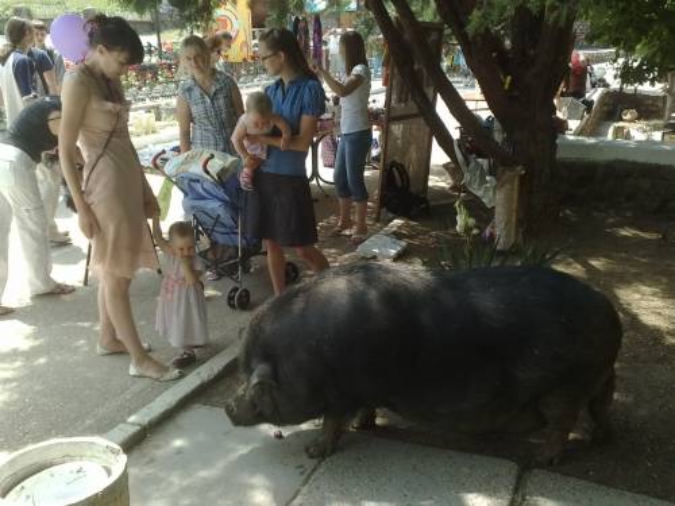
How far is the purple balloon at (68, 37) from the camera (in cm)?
539.5
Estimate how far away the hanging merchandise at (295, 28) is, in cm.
701.6
